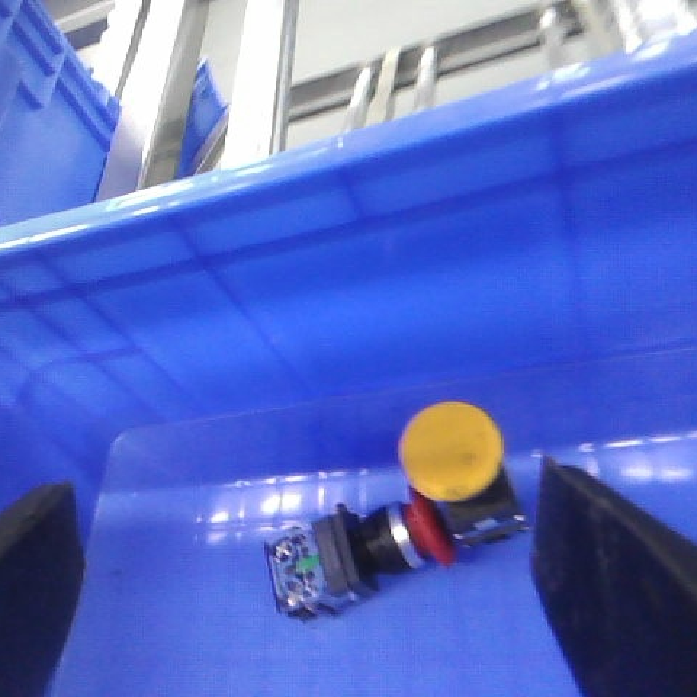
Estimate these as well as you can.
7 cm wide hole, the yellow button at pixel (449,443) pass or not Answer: Yes.
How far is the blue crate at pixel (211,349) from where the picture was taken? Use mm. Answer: That's 342 mm.
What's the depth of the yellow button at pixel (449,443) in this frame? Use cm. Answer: The yellow button at pixel (449,443) sits about 26.3 cm away.
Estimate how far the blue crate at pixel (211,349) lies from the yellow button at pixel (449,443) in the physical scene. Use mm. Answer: About 130 mm, straight-line.
